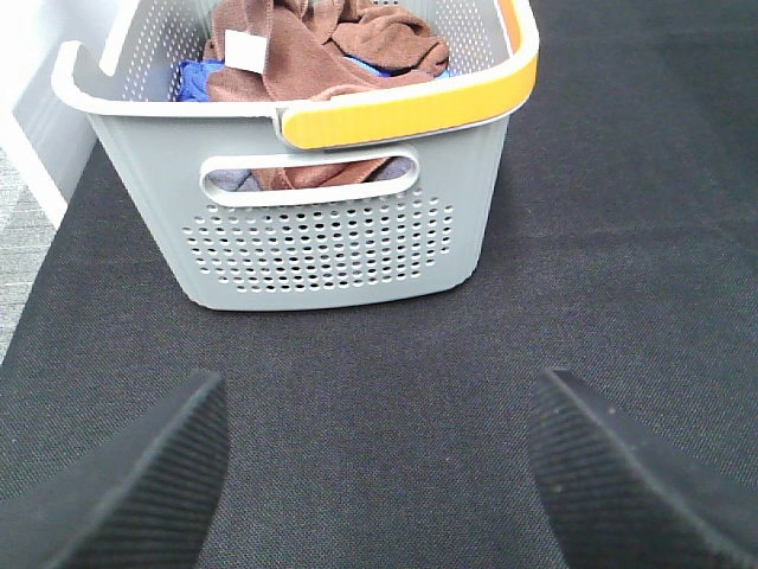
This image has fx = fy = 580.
- Hey, can you tell whether the grey perforated basket near (400, 237) is left or right of the gripper in this picture?
[A] right
[B] left
- [A] right
- vertically in the picture, does the grey perforated basket near (400, 237) go down or up to reach the small white tag?
[A] down
[B] up
- [B] up
- State whether the grey perforated basket near (400, 237) lies to the right or left of the small white tag as seen in the image.
[A] left
[B] right
- [B] right
